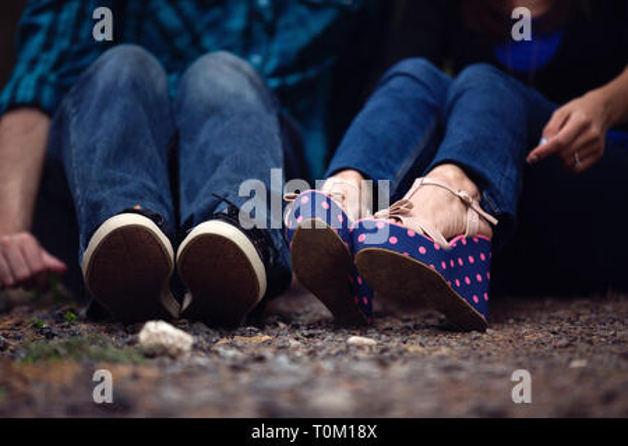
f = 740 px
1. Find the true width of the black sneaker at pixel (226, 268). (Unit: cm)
Close to 11.2 cm.
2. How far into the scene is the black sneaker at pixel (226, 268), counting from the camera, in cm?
84.8 cm from the camera.
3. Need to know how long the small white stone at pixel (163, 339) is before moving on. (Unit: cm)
I make the small white stone at pixel (163, 339) about 5.5 cm.
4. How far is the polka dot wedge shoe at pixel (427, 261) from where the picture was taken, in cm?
82.4 cm, roughly.
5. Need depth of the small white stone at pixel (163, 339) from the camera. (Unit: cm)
I'd say 76.1 cm.
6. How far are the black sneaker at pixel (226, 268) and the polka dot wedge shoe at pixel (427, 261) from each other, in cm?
The distance is about 22.9 cm.
